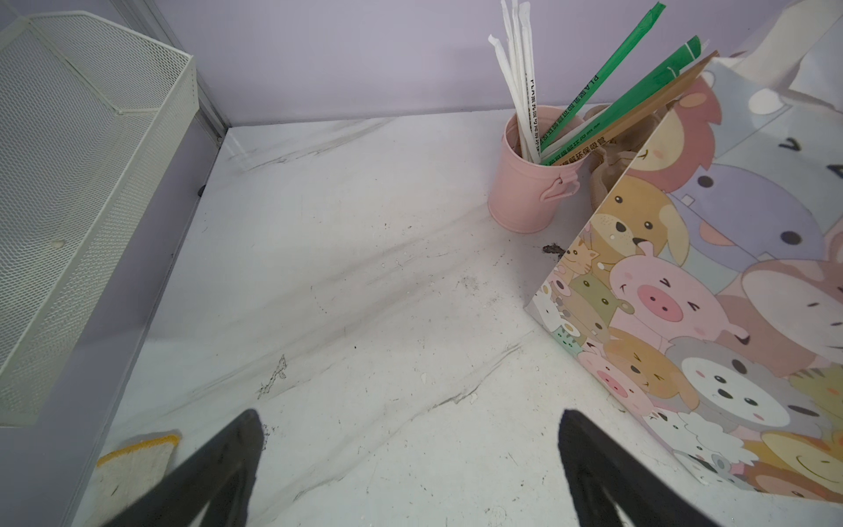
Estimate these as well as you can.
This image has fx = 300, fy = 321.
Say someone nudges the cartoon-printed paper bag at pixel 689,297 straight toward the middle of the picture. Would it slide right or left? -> left
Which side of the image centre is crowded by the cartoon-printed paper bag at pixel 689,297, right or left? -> right
